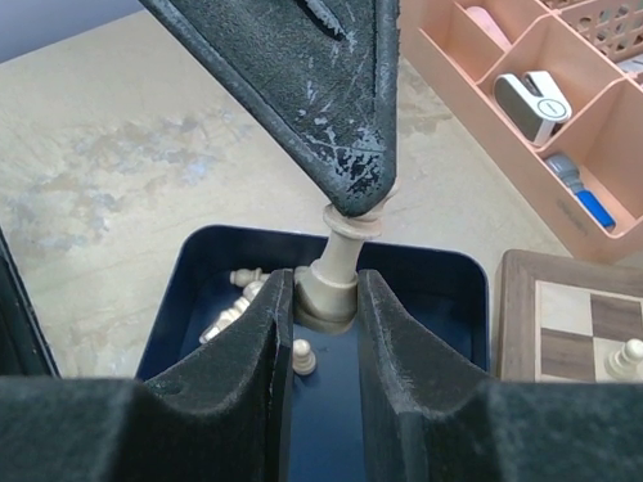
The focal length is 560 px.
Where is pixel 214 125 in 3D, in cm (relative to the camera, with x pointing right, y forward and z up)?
(-9.1, 47.4, 9.9)

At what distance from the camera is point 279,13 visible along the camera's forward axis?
10.7cm

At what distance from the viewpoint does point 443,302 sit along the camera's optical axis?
0.370m

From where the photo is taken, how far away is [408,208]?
0.420m

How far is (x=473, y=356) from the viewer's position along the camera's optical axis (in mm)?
343

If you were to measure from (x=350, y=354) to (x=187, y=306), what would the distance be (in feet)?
0.353

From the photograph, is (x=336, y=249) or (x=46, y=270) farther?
(x=46, y=270)

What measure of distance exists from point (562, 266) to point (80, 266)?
1.085 feet

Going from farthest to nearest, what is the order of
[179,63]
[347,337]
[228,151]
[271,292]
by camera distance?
[179,63]
[228,151]
[347,337]
[271,292]

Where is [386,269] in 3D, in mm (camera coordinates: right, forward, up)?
(41, 354, -18)

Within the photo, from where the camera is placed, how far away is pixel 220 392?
7.2 centimetres

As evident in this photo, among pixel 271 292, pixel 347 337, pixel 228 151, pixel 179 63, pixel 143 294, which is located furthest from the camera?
pixel 179 63

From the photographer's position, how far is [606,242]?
353 millimetres

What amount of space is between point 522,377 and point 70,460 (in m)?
0.321

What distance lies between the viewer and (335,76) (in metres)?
0.108

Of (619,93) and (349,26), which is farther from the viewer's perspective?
(619,93)

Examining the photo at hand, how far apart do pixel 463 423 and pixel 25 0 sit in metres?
0.627

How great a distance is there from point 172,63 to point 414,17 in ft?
0.743

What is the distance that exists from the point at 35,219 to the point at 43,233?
17mm

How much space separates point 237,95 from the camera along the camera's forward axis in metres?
0.110

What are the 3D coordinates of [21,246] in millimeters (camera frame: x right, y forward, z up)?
(-220, 412, -4)

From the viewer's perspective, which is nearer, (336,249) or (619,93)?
(336,249)

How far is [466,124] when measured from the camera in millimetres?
462
